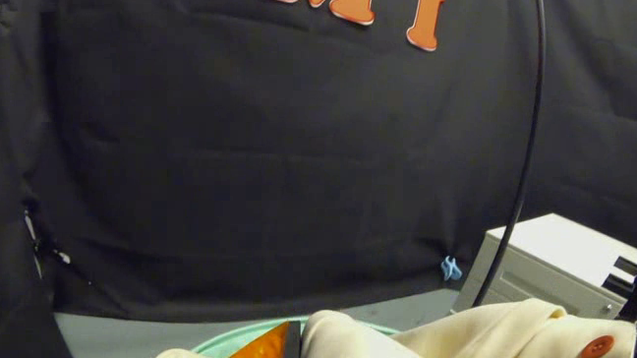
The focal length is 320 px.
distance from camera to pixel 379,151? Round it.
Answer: Maybe 90 centimeters.
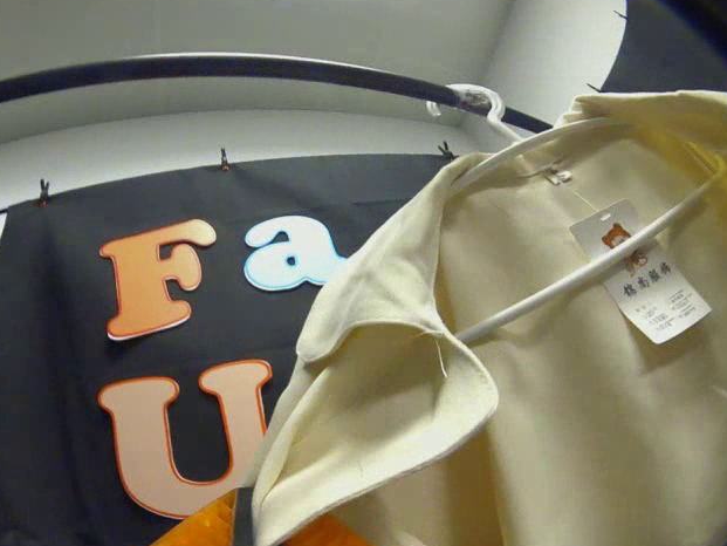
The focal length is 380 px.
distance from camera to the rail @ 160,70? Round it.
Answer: Maybe 19 centimeters.
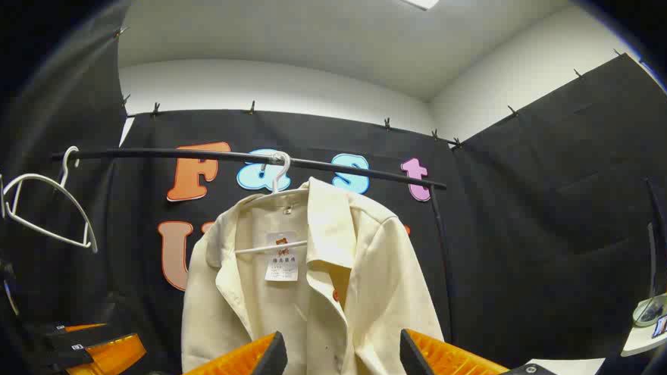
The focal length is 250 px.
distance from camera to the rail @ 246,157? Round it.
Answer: Maybe 43 centimeters.
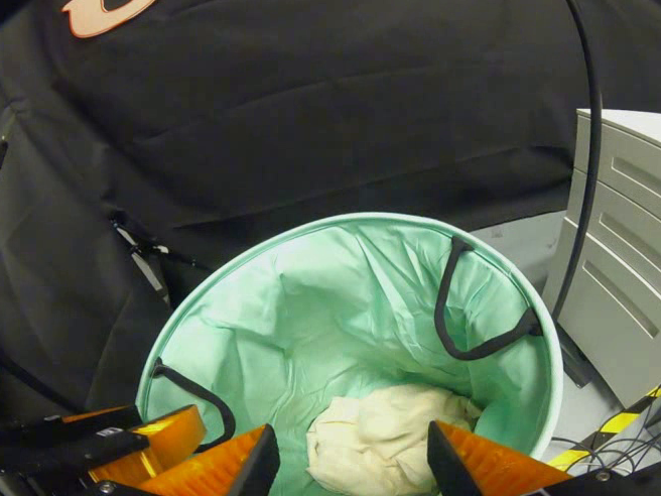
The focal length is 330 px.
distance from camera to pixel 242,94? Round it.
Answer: Maybe 66 centimeters.
